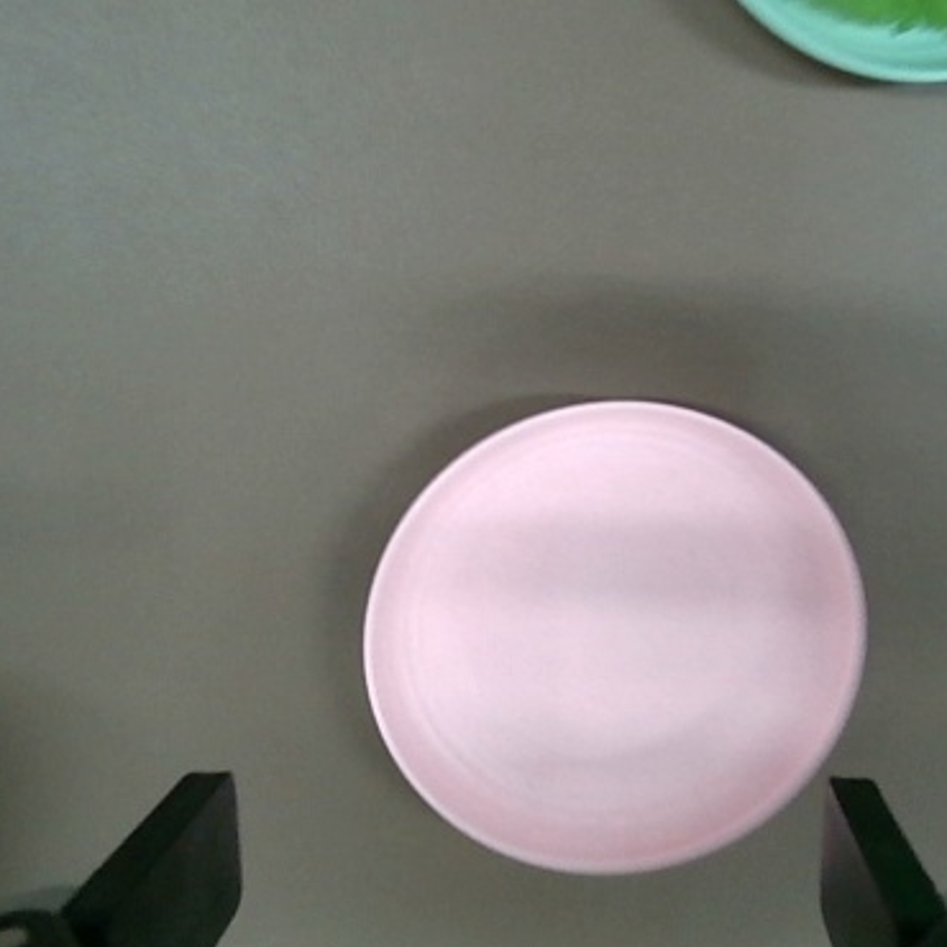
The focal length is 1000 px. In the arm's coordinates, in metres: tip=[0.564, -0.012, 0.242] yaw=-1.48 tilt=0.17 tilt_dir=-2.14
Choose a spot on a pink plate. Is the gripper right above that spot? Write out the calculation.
Pink plate: pixel (620, 618)
Where the gripper would land: (482, 505)
Offset right in the picture ≈ 0.055 m
Offset up in the picture ≈ -0.052 m
Picture right, in the arm's axes = (cos(yaw), sin(yaw)) = (cos(-1.48), sin(-1.48)) = (0.091, -0.996)
Picture up, in the arm's axes = (-sin(yaw), cos(yaw)) = (0.996, 0.091)
Move = offset right × picture right + offset up × picture up = 0.055 × (0.091, -0.996) + (-0.052) × (0.996, 0.091) = (-0.047, -0.060) m
Goal = tip + move = (0.564, -0.012) + (-0.047, -0.060) = (0.517, -0.072) m
Length of the move = √((-0.047)² + (-0.060)²) = 0.076 m
Lined up (within 0.02 m)? 0.076 ≥ 0.02, so no
